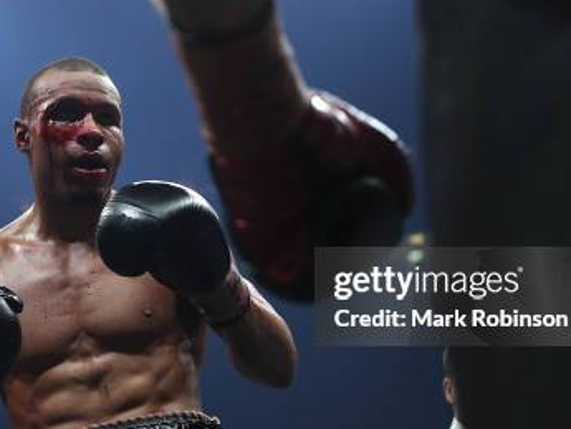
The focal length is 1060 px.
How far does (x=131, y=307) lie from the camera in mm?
2660

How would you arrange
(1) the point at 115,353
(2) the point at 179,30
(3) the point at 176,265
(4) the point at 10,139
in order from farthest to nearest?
(4) the point at 10,139 > (1) the point at 115,353 > (3) the point at 176,265 > (2) the point at 179,30

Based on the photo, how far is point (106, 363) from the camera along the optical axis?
2.61 meters

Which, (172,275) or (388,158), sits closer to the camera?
(388,158)

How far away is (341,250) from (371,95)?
740 centimetres

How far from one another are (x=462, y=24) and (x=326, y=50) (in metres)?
7.62

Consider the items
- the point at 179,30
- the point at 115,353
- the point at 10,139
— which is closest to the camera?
the point at 179,30

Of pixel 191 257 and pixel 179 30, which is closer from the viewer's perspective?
pixel 179 30

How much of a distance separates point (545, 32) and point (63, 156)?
219 centimetres

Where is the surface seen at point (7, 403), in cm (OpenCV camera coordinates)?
(-71, 48, 268)

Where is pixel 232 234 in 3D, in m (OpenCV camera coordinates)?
(-0.05, 0.02, 1.07)

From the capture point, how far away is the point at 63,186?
9.18ft

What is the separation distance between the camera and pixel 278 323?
2.63 meters

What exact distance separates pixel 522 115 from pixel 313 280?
409mm

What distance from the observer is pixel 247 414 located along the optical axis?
27.5 ft

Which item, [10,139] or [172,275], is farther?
[10,139]

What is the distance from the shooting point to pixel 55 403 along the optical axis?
2.58 metres

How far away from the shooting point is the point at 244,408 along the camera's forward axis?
8405 mm

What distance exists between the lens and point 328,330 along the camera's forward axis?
7.35 ft

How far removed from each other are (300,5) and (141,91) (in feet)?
4.55

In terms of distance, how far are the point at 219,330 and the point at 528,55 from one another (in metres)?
1.77

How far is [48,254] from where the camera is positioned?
9.21ft

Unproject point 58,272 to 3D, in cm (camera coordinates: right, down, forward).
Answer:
(-59, 15, 275)
